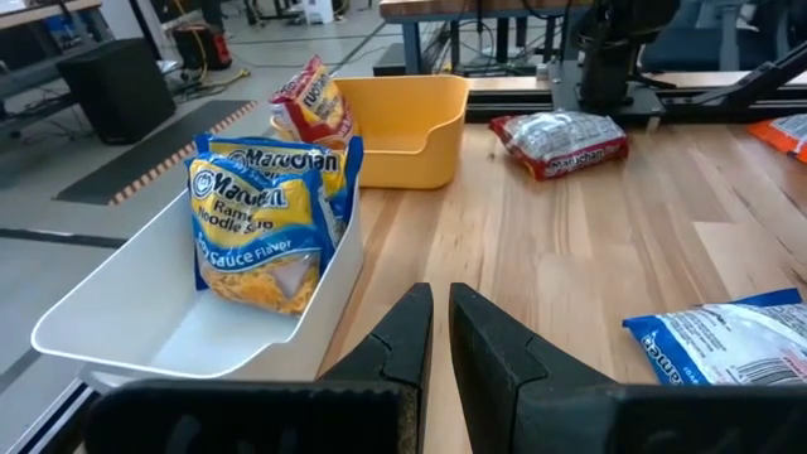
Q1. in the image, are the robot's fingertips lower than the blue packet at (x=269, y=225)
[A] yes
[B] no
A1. A

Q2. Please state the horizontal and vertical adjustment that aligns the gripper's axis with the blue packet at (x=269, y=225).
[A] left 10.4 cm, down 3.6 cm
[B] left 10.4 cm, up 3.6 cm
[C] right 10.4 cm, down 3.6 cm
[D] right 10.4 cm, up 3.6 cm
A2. A

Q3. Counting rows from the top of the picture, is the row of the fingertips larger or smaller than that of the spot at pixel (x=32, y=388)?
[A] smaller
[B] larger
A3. A

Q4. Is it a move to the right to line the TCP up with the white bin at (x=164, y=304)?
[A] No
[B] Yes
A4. A

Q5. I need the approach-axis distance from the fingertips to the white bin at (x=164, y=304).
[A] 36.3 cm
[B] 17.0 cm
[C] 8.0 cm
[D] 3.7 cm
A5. B

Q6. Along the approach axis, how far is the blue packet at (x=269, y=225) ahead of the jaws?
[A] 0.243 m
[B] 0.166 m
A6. B

